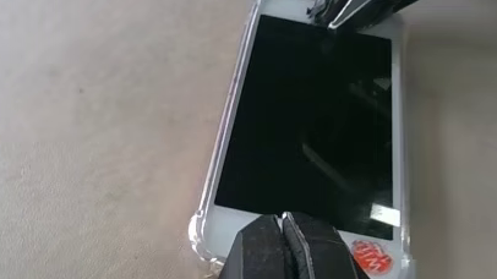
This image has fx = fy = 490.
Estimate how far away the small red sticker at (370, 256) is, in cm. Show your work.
True size: about 1.2 cm
Edge pixels: (355, 241), (386, 272)
Size in the image = sqrt((386 - 355)^2 + (272 - 241)^2) = 44 px
Distance = focal length * true size / size in the image = 490 * 1.2 / 44 = 13.4 cm
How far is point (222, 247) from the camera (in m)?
0.129
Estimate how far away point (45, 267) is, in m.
0.130
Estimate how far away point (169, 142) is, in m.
0.156
